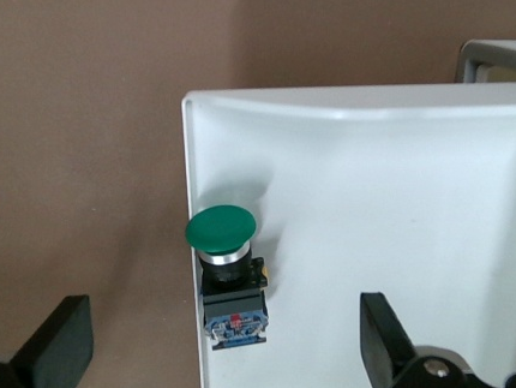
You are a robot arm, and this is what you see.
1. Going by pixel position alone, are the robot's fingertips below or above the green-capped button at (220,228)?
below
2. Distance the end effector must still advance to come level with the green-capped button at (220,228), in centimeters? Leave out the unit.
7.8
